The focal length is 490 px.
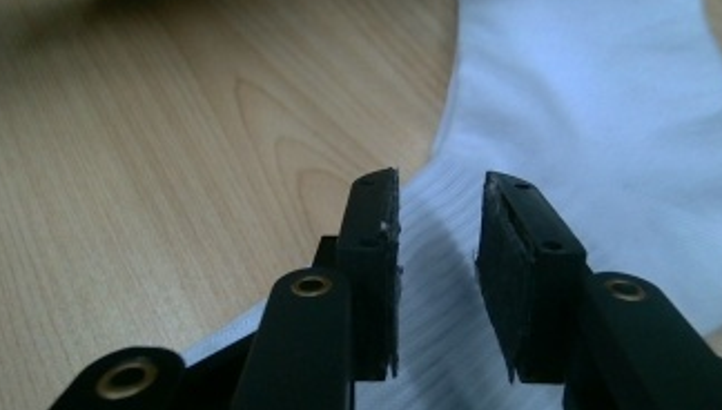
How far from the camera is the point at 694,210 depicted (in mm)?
122

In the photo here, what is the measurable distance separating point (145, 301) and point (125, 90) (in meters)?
0.08

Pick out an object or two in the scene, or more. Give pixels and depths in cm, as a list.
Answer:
- sock [620,119]: 13.8 cm

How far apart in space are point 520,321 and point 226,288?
86 mm

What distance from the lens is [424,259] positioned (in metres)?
0.11

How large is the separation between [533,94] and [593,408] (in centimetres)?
10.5

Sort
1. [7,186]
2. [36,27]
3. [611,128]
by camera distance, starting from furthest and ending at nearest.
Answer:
[36,27], [7,186], [611,128]

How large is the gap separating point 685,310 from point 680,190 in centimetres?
3.4

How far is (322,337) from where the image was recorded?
61 millimetres

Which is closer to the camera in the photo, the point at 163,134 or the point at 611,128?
the point at 611,128

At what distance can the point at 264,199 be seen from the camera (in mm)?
146

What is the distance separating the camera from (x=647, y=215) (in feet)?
0.39

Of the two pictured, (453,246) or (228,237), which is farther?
(228,237)

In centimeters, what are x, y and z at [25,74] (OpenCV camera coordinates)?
(-12.1, -4.8, 18.5)

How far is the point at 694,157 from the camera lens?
0.419 feet

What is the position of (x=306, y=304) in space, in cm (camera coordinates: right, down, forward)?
(-0.7, 1.4, 6.8)

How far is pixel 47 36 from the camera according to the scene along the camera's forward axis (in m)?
0.19

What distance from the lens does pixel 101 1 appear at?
20.0 centimetres
